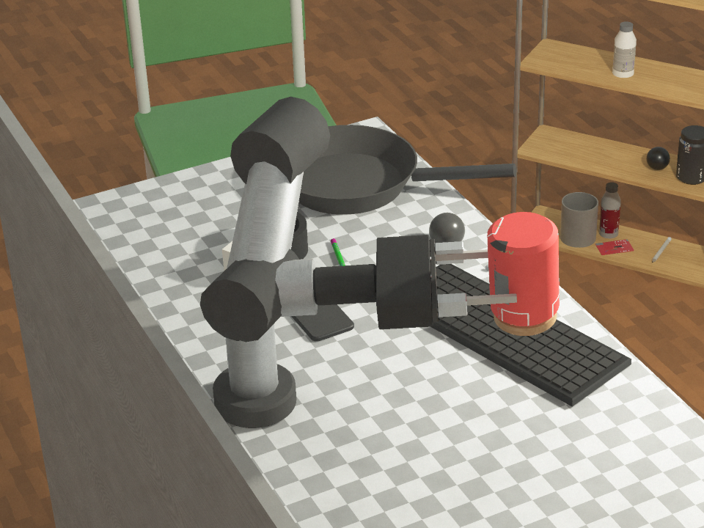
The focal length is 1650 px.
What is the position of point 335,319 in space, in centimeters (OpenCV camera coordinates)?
(-2.4, 8.2, 242.7)

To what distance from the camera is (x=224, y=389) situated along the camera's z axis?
2256 mm

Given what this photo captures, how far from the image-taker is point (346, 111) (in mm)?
4801

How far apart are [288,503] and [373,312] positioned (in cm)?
42.8

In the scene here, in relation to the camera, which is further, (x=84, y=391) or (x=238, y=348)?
(x=84, y=391)

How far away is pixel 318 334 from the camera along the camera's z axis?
2398 millimetres

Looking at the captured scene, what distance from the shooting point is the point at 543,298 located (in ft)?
6.30

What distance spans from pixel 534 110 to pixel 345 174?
6.859ft

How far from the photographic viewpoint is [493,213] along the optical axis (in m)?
4.32

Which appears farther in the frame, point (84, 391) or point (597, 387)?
point (84, 391)

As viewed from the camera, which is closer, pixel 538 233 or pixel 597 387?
pixel 538 233

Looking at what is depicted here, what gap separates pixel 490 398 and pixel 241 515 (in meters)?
0.55

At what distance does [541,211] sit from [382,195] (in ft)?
5.60

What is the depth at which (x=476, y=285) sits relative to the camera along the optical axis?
2473mm

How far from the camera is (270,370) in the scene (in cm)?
222.6

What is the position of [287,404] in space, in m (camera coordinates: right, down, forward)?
(-0.088, 0.191, 2.242)

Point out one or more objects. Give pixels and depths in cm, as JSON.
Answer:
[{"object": "ball", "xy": [446, 228], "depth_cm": 255.0}, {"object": "pan", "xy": [374, 171], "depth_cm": 278.0}]

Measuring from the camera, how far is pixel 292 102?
201.6cm
